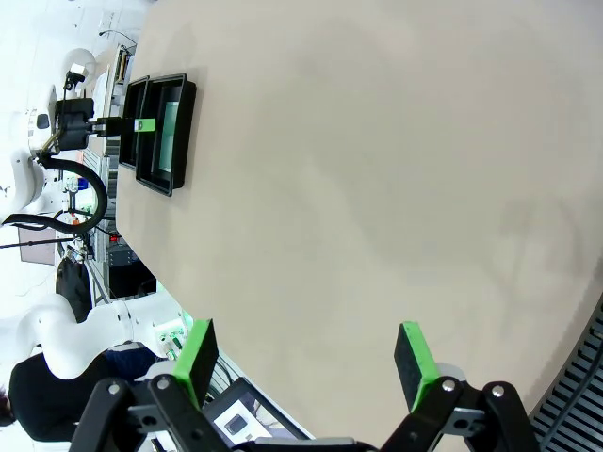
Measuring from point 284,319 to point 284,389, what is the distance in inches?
3.66

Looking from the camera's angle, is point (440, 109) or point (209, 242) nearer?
point (440, 109)

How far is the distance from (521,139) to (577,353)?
147 millimetres

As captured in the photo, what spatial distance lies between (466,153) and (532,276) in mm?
99

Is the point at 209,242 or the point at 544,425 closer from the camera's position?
the point at 544,425

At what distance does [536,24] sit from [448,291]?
21.3 cm

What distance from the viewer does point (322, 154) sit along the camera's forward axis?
0.312 meters

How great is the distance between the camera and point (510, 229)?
201 mm

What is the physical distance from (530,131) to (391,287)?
0.540ft

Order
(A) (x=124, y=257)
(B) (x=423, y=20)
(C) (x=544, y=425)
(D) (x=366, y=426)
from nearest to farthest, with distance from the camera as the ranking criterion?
(C) (x=544, y=425)
(B) (x=423, y=20)
(D) (x=366, y=426)
(A) (x=124, y=257)

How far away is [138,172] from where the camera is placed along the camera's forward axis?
59.1cm

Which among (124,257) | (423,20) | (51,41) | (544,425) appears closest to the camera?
(544,425)

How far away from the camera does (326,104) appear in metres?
0.303

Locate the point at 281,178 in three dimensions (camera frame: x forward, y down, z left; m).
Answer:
(0.353, -0.059, 0.021)

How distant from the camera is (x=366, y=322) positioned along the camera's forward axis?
0.959ft

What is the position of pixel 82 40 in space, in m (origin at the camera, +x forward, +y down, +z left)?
(2.333, -1.838, 2.072)

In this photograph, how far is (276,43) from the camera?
1.127ft

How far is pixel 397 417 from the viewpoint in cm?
27.2

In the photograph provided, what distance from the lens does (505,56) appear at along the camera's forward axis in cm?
18.4

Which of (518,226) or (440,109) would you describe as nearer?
(518,226)

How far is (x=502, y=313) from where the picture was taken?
20.6 cm

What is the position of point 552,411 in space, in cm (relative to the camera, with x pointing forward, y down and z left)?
(15.8, 11.9, -16.9)

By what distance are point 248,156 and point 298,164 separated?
8.5 centimetres
